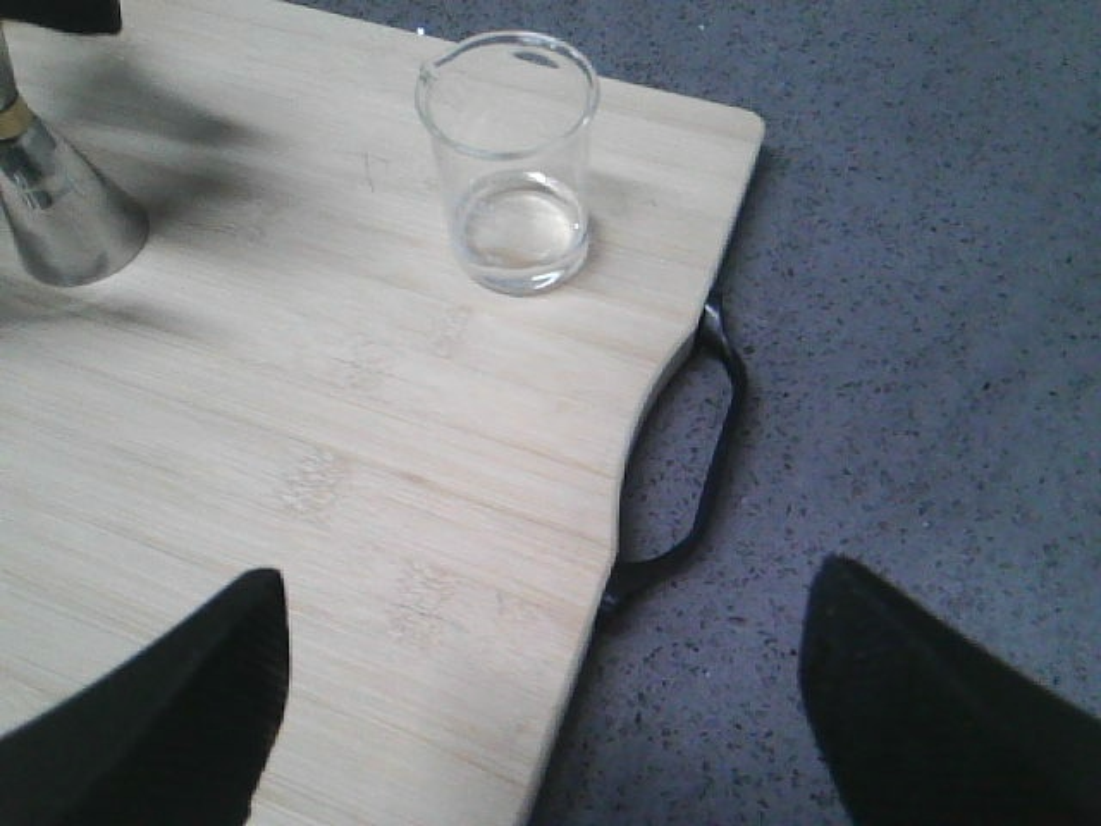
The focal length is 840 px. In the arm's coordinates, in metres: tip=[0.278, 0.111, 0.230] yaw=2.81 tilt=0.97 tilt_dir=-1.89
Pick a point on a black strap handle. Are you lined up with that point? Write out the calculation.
Black strap handle: at (632, 577)
Going straight down, the gripper lands at: (578, 782)
Gap right in the image ~ 0.017 m
Gap up in the image ~ 0.046 m
Image right, in the arm's axes = (cos(yaw), sin(yaw)) = (cos(2.81), sin(2.81)) = (-0.946, 0.326)
Image up, in the arm's axes = (-sin(yaw), cos(yaw)) = (-0.326, -0.946)
Move = gap right * image right + gap up * image up = 0.017 * (-0.946, 0.326) + 0.046 * (-0.326, -0.946) = (-0.031, -0.038) m
Goal = tip + move = (0.278, 0.111) + (-0.031, -0.038) = (0.247, 0.073) m
Length of the move = sqrt((-0.031)**2 + (-0.038)**2) = 0.049 m
Lined up (within 0.02 m)? 0.049 >= 0.02, so no
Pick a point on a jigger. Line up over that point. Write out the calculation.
Jigger: at (78, 228)
Going straight down, the gripper lands at: (578, 782)
Gap right in the image ~ -0.144 m
Gap up in the image ~ 0.154 m
Image right, in the arm's axes = (cos(yaw), sin(yaw)) = (cos(2.81), sin(2.81)) = (-0.946, 0.326)
Image up, in the arm's axes = (-sin(yaw), cos(yaw)) = (-0.326, -0.946)
Move = gap right * image right + gap up * image up = -0.144 * (-0.946, 0.326) + 0.154 * (-0.326, -0.946) = (0.086, -0.193) m
Goal = tip + move = (0.278, 0.111) + (0.086, -0.193) = (0.364, -0.082) m
Length of the move = sqrt(0.086**2 + (-0.193)**2) = 0.211 m
Lined up before moving (within 0.02 m)? 0.211 >= 0.02, so no
